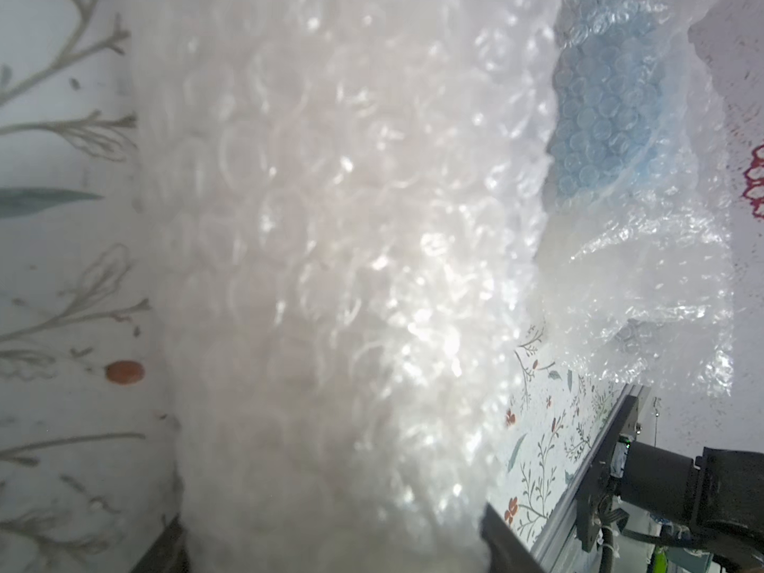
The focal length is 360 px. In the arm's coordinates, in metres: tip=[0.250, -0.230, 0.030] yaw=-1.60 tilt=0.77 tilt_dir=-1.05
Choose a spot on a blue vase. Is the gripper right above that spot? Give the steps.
Blue vase: at (596, 112)
Where the gripper would land: (303, 466)
Error right in the picture: about 0.172 m
Error up in the picture: about 0.133 m
Picture right, in the arm's axes = (cos(yaw), sin(yaw)) = (cos(-1.60), sin(-1.60)) = (-0.029, -1.000)
Picture up, in the arm's axes = (-sin(yaw), cos(yaw)) = (1.000, -0.029)
Move = error right * picture right + error up * picture up = 0.172 * (-0.029, -1.000) + 0.133 * (1.000, -0.029) = (0.128, -0.176) m
Target = tip + move = (0.250, -0.230) + (0.128, -0.176) = (0.378, -0.406) m
Distance to move = sqrt(0.128^2 + (-0.176)^2) = 0.218 m
Lined up (within 0.02 m)? 0.218 >= 0.02, so no
